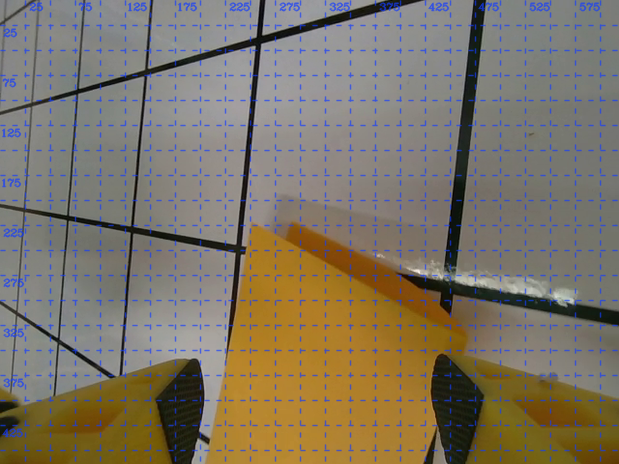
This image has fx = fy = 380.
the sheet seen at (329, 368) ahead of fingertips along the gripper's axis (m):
0.039
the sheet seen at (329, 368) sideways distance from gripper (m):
0.005 right
